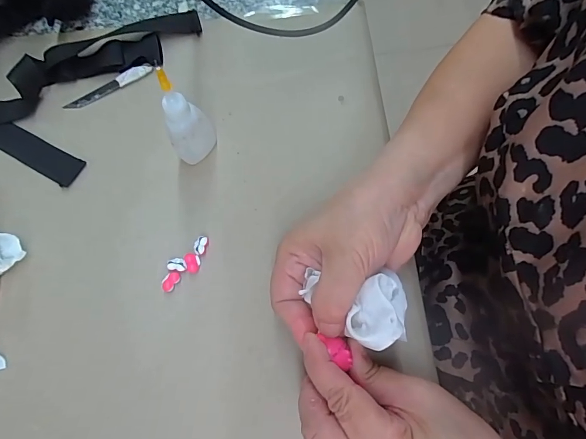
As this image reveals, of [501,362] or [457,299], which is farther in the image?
[457,299]

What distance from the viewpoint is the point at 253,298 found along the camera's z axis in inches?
10.71

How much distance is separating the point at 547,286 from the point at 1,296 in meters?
0.346

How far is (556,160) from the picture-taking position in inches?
7.33

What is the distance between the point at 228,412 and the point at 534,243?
208 millimetres

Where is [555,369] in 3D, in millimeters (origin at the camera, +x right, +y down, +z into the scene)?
(130, 75, 189)

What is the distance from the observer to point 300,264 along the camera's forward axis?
9.21 inches

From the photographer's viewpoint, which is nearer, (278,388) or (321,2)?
(278,388)

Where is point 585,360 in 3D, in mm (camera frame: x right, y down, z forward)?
(135, 65, 175)

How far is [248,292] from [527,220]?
0.179m

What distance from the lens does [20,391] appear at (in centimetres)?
25.8

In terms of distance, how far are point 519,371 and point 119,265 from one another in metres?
0.302

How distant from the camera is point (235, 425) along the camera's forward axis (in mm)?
245

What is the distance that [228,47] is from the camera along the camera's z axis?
1.145 ft

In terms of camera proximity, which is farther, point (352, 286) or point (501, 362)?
point (501, 362)

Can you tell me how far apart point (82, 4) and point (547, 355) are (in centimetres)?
47.1

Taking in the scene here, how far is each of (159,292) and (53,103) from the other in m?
0.203

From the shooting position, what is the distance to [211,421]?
0.247 metres

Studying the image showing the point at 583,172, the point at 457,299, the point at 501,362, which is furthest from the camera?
the point at 457,299

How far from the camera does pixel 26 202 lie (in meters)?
0.305

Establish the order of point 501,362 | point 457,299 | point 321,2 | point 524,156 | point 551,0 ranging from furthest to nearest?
point 321,2 → point 457,299 → point 501,362 → point 551,0 → point 524,156

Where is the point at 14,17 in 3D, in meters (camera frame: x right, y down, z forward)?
(-0.262, -0.189, 0.357)

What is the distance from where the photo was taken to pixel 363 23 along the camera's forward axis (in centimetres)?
34.4
